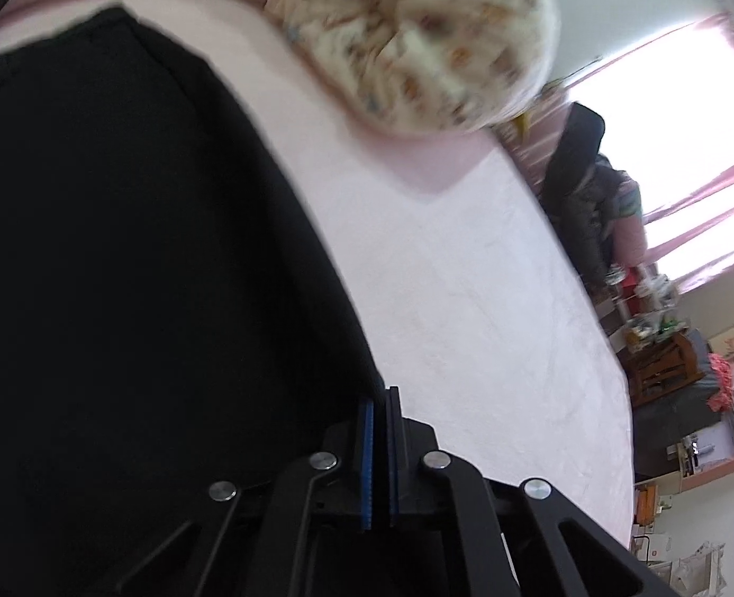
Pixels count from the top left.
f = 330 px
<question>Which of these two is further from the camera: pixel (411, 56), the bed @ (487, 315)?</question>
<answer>Probably the bed @ (487, 315).</answer>
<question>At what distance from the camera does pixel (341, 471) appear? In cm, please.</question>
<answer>Looks like 7.3 cm.</answer>
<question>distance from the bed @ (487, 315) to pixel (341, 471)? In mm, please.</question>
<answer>I get 286 mm.</answer>
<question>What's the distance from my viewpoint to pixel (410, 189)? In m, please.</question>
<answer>It's about 0.318 m away.</answer>
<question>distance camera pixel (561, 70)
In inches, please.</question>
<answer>Roughly 51.8 in.</answer>
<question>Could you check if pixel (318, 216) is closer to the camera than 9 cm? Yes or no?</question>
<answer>No</answer>
